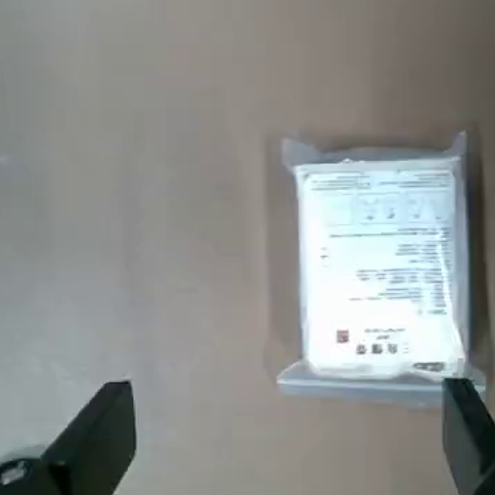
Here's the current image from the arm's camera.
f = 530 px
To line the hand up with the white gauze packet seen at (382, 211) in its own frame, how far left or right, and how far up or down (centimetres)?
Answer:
Right by 3.4 cm / up by 4.0 cm
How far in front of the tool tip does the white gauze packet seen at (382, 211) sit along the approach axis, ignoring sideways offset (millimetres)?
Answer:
Roughly 81 mm
